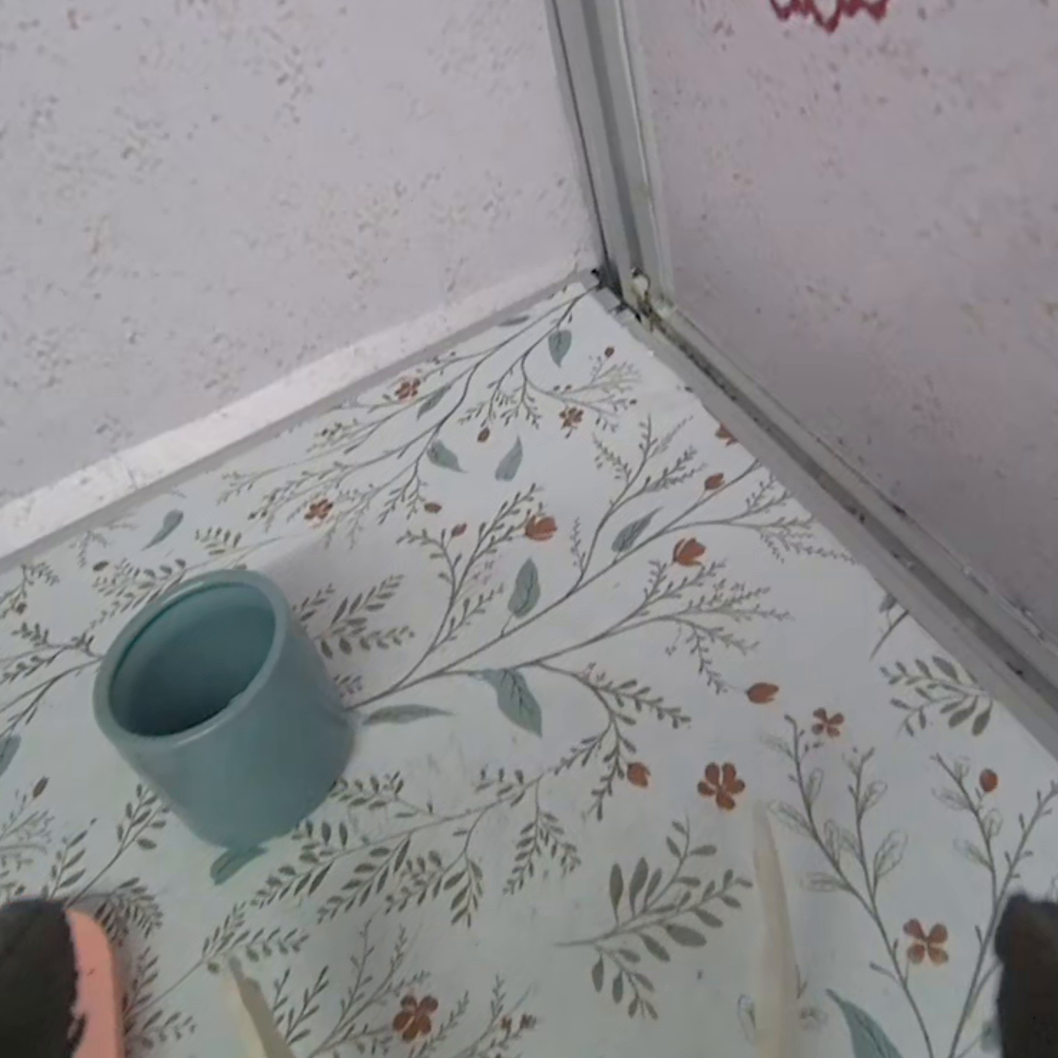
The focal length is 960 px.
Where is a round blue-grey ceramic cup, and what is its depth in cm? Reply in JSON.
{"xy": [218, 655], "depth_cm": 39.4}
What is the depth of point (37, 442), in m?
0.57
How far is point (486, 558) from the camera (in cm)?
46.1
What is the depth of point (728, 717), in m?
0.37
